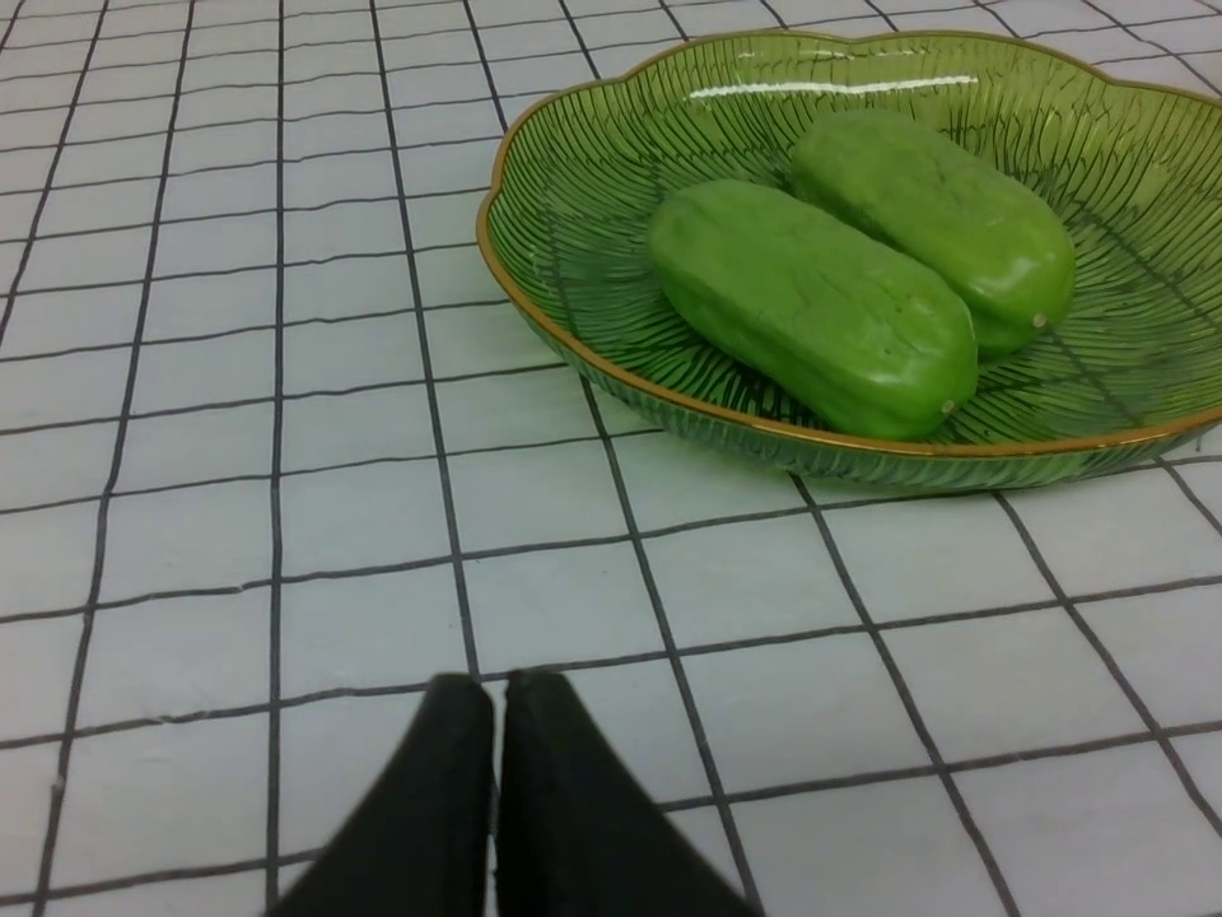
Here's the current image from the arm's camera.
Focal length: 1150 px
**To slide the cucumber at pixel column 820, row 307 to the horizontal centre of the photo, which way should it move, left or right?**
Left.

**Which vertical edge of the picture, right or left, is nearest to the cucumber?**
Right.

